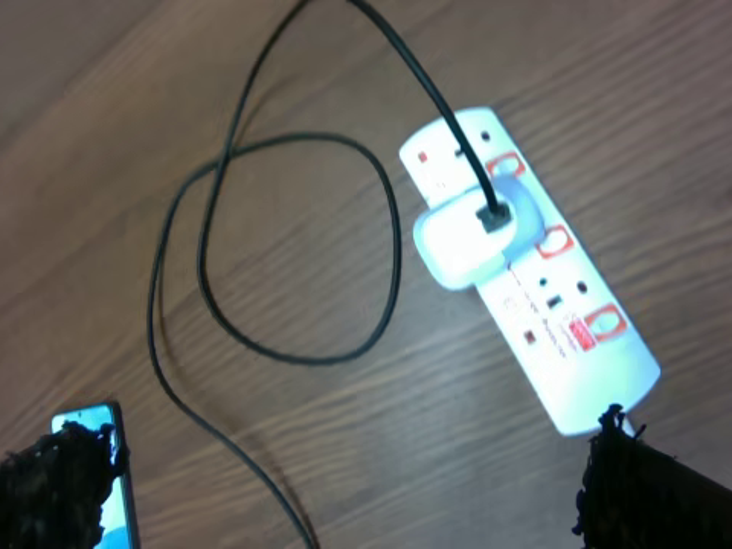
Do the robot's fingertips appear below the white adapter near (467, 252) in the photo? Yes.
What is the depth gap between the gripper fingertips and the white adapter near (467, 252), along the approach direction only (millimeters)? About 185 mm.
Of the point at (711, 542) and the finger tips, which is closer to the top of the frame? The finger tips are nearer the top of the frame than the point at (711, 542).
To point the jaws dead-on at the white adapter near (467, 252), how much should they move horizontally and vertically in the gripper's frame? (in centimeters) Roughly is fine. To line the gripper up with the white adapter near (467, 252) in its own frame, it should move 6 cm right and 3 cm down.
